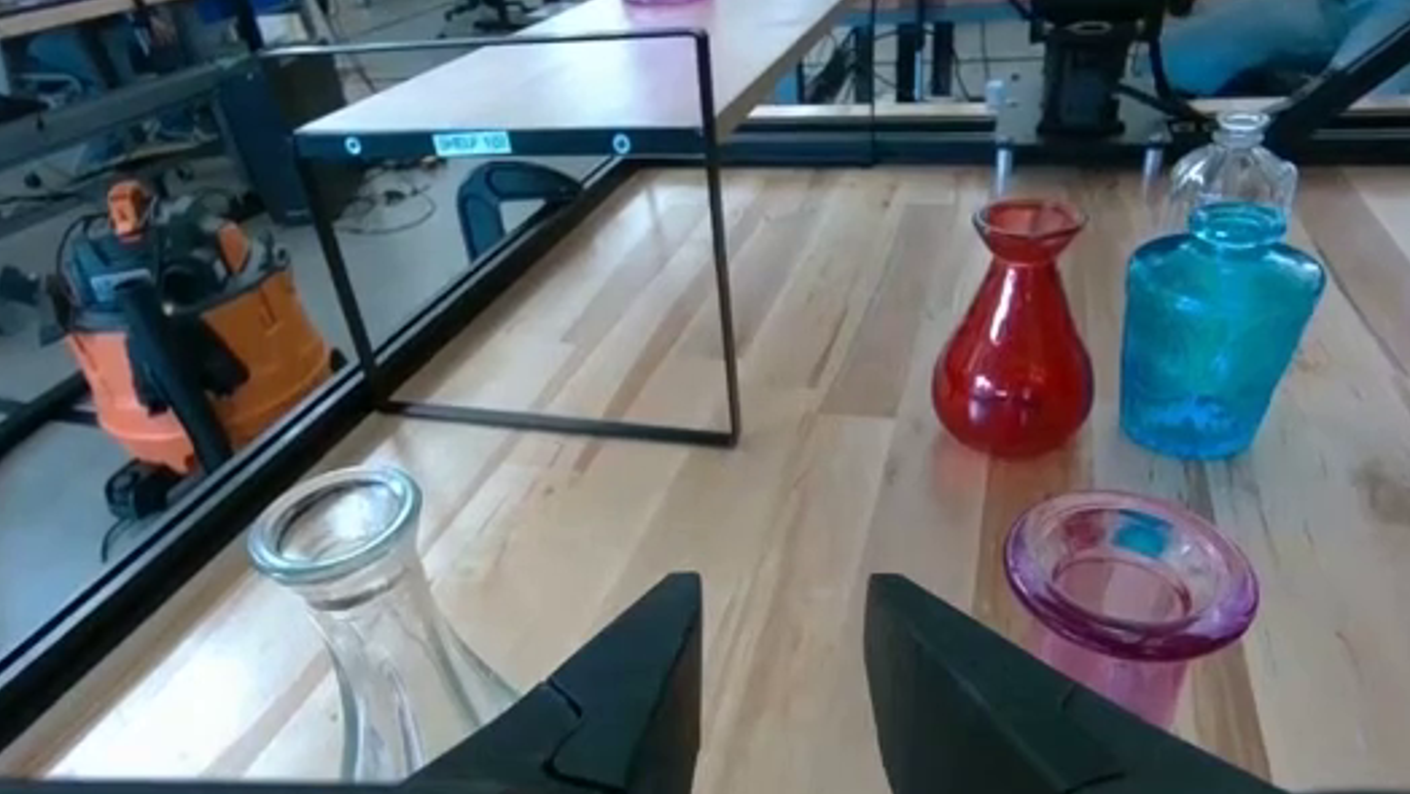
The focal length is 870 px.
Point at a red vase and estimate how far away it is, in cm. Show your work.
Position in the image: (1013, 378)
Edges: (1011, 200), (1011, 456)
Size in the image = 456 − 200 = 256 px
Real size ≈ 10.7 cm
Distance = focal length × real size ÷ size in the image = 870 × 10.7 ÷ 256 = 36.4 cm
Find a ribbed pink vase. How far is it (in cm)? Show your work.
Position in the image: (1131, 577)
Edges: (1016, 526), (1219, 648)
Size in the image = √((1219 − 1016)² + (648 − 526)²) = 237 px
Real size ≈ 3.2 cm
Distance = focal length × real size ÷ size in the image = 870 × 3.2 ÷ 237 = 11.7 cm
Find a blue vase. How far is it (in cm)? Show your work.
Position in the image: (1228, 289)
Edges: (1211, 456), (1231, 204)
Size in the image = √((1231 − 1211)² + (456 − 204)²) = 253 px
Real size ≈ 10.3 cm
Distance = focal length × real size ÷ size in the image = 870 × 10.3 ÷ 253 = 35.4 cm
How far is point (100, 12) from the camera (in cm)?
309.8
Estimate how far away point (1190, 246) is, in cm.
34.5
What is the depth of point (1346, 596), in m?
0.303
